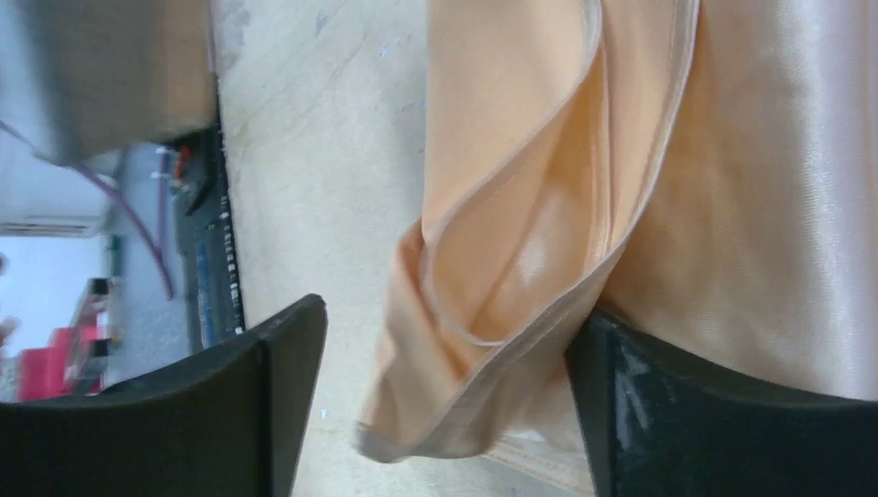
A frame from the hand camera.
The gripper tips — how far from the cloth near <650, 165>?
approx. 0.076 m
